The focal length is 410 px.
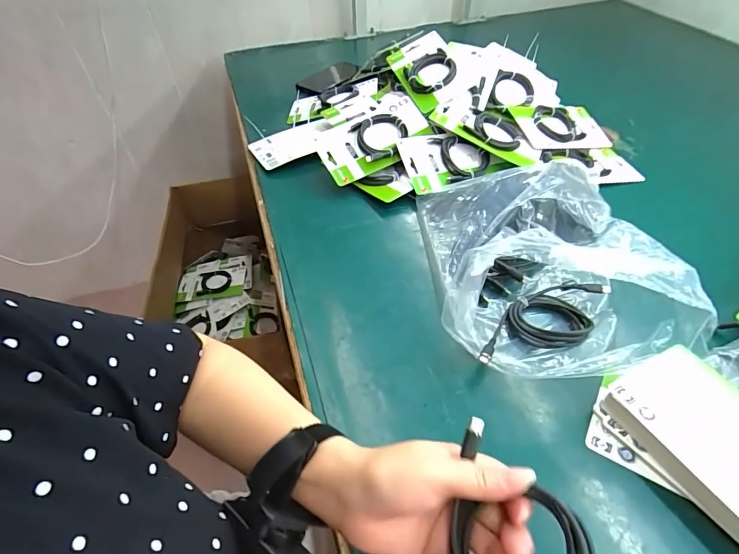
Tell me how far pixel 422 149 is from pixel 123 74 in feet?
3.230

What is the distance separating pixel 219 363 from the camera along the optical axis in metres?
0.358

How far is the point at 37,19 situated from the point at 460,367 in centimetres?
122.9

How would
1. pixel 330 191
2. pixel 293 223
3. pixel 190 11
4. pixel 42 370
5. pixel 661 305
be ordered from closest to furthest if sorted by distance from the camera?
pixel 42 370
pixel 661 305
pixel 293 223
pixel 330 191
pixel 190 11

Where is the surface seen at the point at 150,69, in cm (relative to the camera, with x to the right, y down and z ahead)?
(-59.5, -56.2, 112.3)

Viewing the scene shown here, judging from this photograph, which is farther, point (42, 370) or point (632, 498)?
point (632, 498)

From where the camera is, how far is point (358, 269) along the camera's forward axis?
52.6 cm

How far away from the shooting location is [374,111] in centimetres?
69.9

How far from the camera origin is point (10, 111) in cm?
106.8

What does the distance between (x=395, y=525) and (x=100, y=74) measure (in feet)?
3.997

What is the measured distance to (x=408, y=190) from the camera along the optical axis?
63.6 centimetres

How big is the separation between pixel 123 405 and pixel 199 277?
0.919 metres

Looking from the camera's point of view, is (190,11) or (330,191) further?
(190,11)

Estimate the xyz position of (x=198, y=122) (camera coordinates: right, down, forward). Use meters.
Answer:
(-0.476, -0.430, 1.149)

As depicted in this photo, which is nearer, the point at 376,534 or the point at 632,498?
the point at 376,534

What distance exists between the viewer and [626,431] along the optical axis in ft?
1.213

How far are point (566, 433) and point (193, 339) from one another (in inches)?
13.59

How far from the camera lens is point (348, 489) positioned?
0.257 m

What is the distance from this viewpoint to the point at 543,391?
1.320 ft

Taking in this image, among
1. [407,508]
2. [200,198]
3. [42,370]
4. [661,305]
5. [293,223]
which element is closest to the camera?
[42,370]

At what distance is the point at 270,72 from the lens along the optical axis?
3.501 feet

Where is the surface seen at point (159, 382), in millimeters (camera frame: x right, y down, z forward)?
(-156, 78, 307)

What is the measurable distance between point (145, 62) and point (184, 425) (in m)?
1.126
